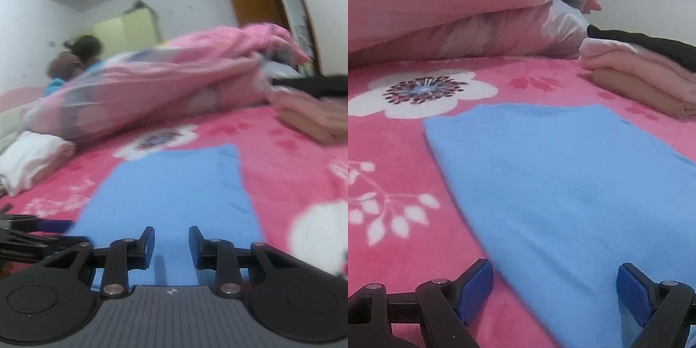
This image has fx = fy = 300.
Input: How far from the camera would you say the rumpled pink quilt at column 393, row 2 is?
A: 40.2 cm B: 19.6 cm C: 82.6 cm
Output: A: 40.2 cm
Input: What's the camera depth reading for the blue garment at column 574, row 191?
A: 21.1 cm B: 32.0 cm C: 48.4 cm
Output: A: 21.1 cm
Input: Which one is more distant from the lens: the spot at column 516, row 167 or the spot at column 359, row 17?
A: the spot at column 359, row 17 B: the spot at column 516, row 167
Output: A: the spot at column 359, row 17
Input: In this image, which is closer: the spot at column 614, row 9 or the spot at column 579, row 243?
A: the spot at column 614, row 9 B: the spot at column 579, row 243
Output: B: the spot at column 579, row 243
